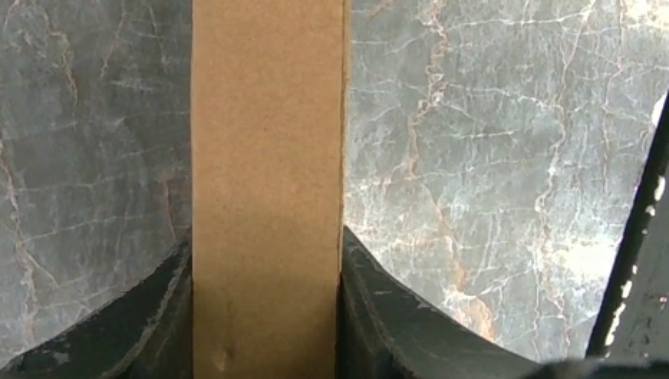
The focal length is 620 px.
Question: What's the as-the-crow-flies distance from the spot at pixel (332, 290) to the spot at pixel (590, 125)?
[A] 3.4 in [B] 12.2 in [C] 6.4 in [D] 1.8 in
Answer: C

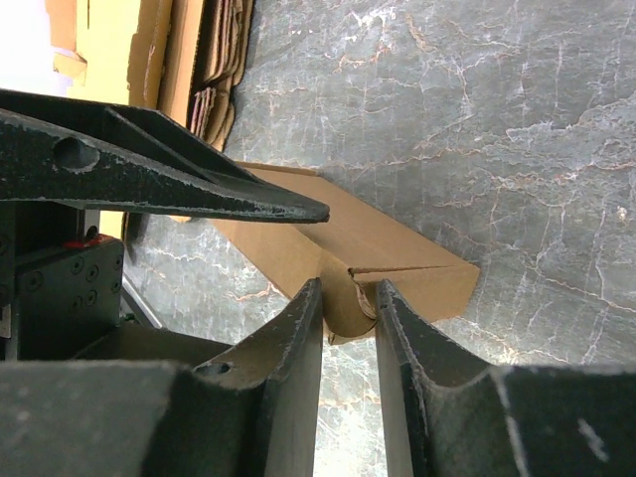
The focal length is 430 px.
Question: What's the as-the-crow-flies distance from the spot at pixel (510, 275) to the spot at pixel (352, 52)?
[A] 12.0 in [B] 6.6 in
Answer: B

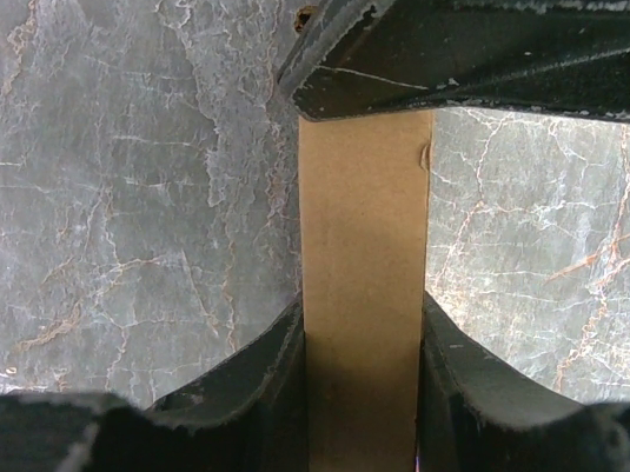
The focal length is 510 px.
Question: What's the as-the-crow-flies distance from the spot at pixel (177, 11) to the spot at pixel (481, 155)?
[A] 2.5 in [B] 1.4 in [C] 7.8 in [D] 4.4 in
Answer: D

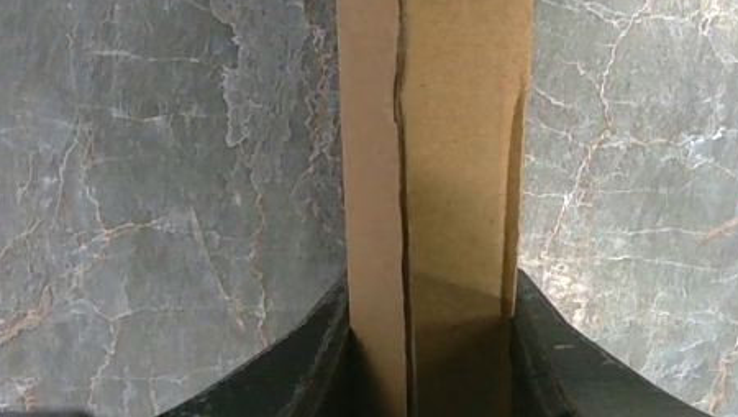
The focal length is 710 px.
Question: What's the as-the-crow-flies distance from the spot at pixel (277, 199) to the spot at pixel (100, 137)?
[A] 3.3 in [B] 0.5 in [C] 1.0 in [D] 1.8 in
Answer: D

